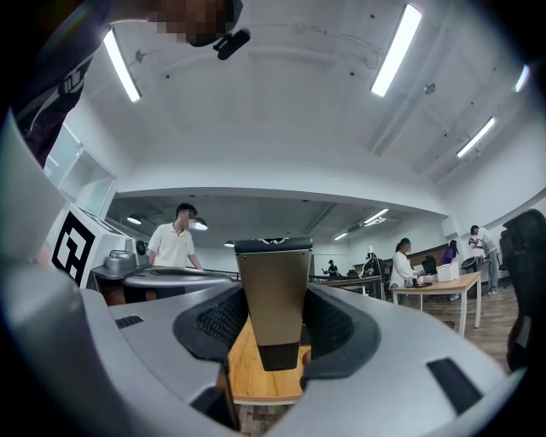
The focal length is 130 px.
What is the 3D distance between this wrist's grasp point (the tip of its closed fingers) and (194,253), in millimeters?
1757

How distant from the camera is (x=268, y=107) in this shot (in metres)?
2.046

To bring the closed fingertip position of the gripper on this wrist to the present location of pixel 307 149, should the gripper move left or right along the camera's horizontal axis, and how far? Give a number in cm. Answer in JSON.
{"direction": "right", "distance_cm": 64.8}

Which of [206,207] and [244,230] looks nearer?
[206,207]

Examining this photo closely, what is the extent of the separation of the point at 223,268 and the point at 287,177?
19.656ft

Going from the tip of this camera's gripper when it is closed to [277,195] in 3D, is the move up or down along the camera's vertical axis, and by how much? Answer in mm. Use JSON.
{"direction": "up", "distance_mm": 405}

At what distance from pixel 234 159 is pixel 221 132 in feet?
3.005

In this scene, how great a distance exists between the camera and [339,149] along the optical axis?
7.738 ft

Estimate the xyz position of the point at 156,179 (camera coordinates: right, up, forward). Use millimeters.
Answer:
(-2244, 723, 1905)

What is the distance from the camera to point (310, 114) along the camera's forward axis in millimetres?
2104

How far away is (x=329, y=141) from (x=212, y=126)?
2593 mm

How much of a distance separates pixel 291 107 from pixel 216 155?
1.696 metres

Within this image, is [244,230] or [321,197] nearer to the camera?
[321,197]

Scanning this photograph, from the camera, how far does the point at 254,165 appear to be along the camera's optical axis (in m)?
2.061

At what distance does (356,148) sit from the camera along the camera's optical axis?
2.426 meters

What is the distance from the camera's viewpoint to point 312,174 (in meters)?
2.043

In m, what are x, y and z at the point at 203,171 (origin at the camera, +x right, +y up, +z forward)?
(-1.205, 0.776, 1.972)

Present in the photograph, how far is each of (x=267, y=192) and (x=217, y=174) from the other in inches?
35.06

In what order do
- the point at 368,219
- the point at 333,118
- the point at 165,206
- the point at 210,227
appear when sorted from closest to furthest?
the point at 333,118
the point at 368,219
the point at 165,206
the point at 210,227

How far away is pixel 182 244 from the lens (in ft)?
4.332

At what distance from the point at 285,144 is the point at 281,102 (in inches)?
32.28

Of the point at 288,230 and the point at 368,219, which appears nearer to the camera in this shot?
the point at 368,219

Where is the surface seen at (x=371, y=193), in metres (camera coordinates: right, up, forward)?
(1.741, 0.434, 1.974)

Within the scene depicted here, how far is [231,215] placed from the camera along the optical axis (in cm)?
585.0

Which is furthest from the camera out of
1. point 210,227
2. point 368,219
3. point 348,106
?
point 210,227

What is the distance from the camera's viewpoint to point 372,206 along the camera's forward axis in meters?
2.095

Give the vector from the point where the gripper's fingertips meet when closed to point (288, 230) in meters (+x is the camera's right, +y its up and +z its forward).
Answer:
(0.816, -0.691, 7.010)
